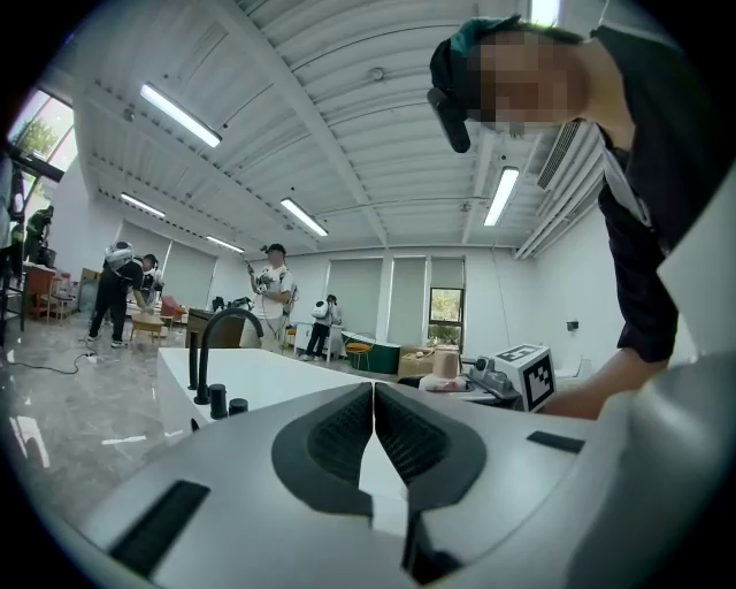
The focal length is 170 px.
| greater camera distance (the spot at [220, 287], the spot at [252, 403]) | spot at [220, 287] |
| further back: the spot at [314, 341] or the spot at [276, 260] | spot at [314, 341] |
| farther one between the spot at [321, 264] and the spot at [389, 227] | spot at [321, 264] |
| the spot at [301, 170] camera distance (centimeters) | 221 |
